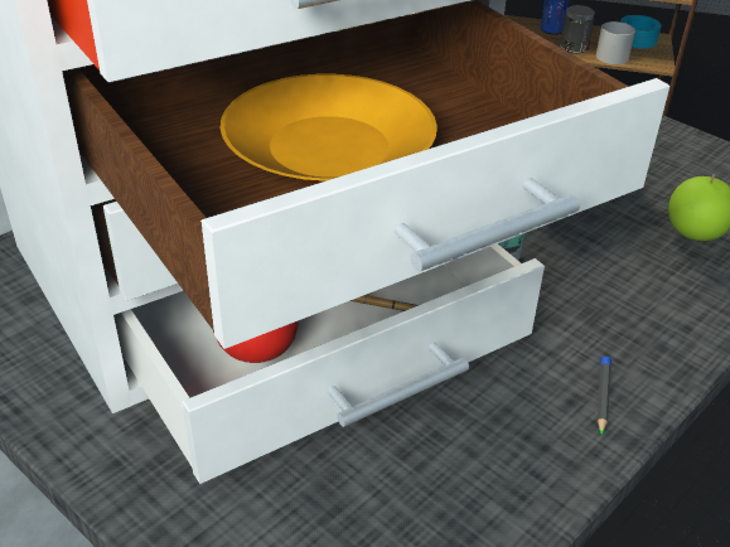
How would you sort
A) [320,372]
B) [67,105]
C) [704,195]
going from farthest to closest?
[704,195] > [320,372] > [67,105]

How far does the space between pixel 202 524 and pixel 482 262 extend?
1.094ft

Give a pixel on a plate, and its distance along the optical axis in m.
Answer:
(325, 125), 0.665 m

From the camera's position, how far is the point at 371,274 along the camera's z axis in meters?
0.514

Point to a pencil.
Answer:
(604, 392)

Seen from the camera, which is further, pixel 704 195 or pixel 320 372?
pixel 704 195

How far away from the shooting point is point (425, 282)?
84.3cm

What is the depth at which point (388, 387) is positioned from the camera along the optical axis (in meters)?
0.718

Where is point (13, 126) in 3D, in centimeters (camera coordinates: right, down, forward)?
(-26.0, -10.8, 67.7)

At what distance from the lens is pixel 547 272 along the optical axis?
2.925ft

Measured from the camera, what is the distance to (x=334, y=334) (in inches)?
30.85

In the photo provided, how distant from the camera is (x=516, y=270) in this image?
0.737 metres

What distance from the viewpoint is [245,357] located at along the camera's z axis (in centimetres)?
72.6

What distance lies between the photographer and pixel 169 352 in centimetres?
76.2

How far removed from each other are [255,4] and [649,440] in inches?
18.04

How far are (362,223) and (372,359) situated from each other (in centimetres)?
21.9

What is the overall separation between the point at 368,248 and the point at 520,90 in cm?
25.1

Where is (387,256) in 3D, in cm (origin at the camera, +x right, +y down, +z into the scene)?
(1.3, -1.0, 51.3)

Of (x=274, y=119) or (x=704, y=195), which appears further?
(x=704, y=195)
